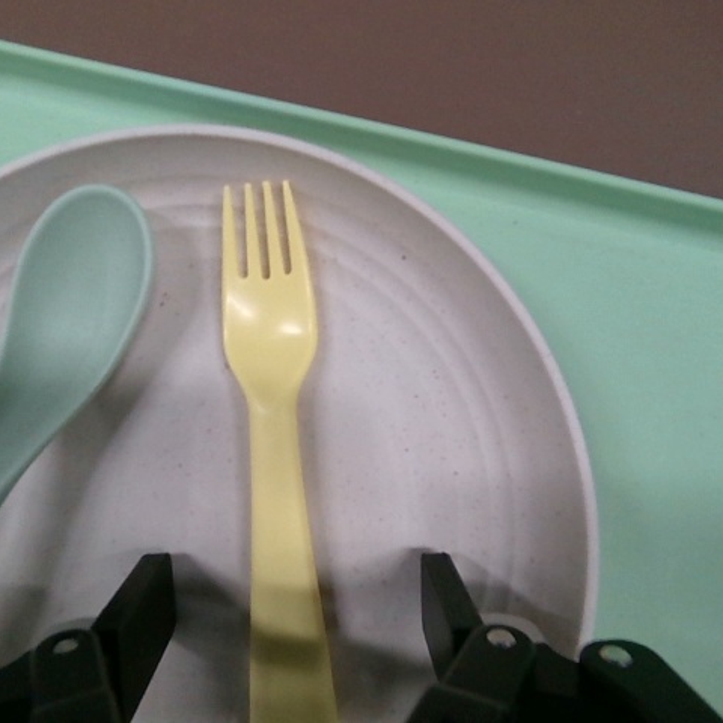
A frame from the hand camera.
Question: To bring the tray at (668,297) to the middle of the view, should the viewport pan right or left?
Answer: right

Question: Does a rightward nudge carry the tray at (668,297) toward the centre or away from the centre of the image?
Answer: away from the centre

